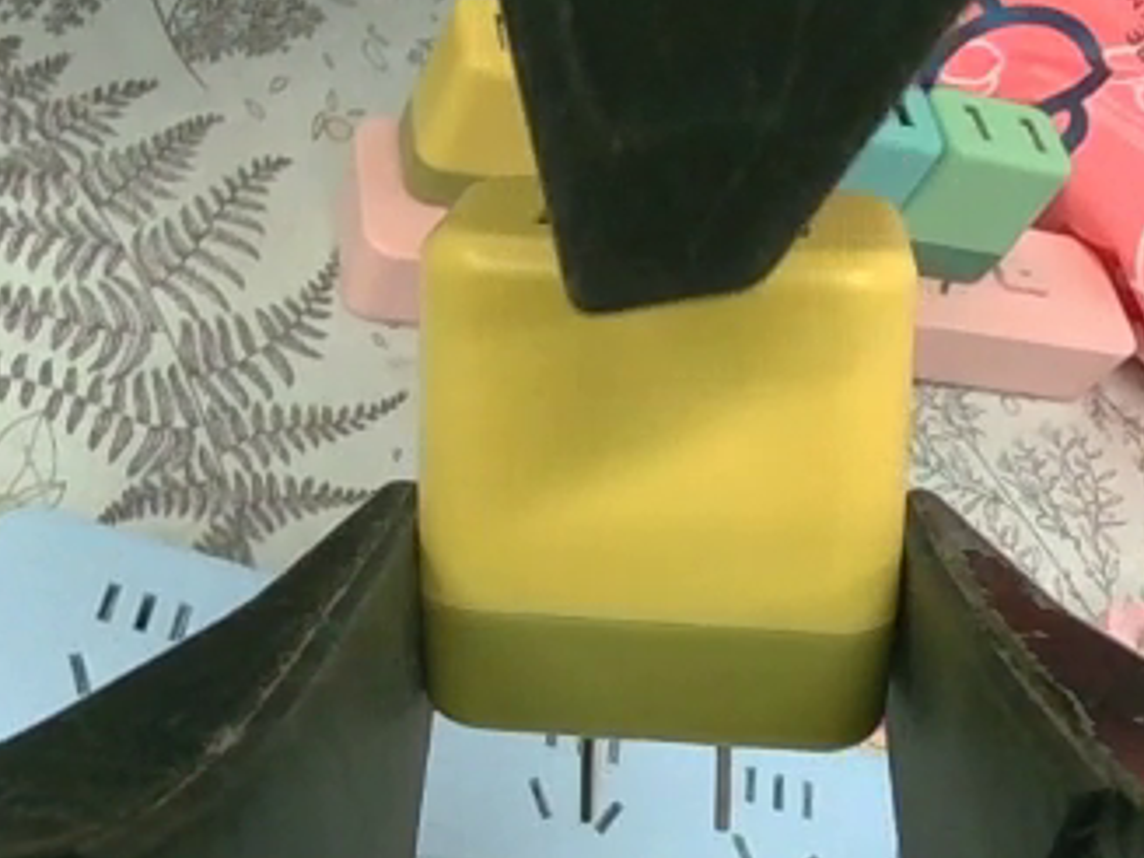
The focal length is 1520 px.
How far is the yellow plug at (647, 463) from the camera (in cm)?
12.3
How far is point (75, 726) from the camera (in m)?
0.088
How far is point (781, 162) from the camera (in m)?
0.090
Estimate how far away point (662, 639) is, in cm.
12.5
